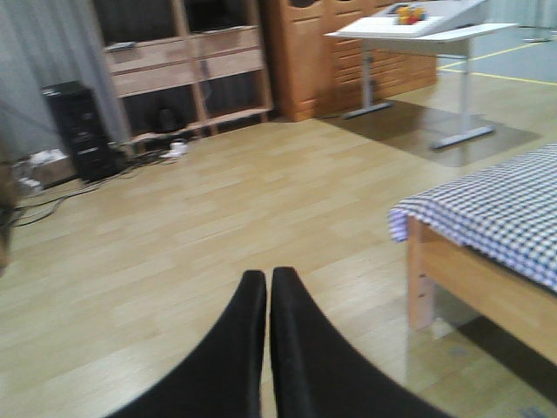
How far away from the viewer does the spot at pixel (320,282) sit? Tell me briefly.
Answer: Close to 1.62m.
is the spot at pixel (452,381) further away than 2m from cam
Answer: No
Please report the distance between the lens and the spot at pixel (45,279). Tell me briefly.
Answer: Approximately 1.91m.
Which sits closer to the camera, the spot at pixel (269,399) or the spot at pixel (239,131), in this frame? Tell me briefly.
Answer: The spot at pixel (269,399) is closer to the camera.
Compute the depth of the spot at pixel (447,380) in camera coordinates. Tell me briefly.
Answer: Roughly 1.05m from the viewpoint.
